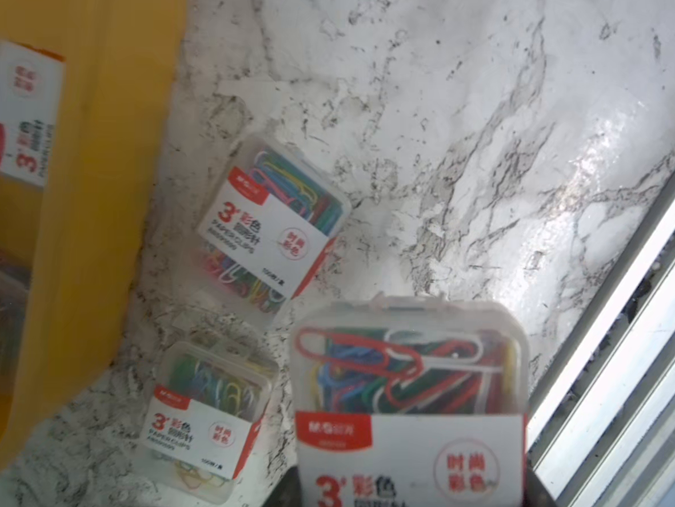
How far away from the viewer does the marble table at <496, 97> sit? 16.5 cm
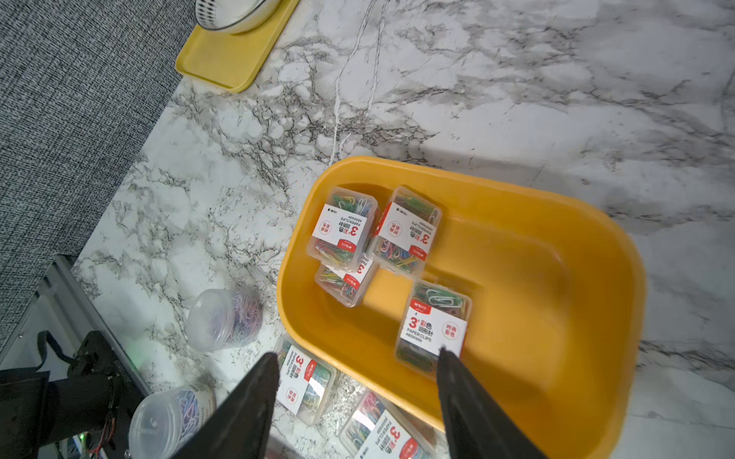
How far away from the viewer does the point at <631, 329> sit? 14.8 cm
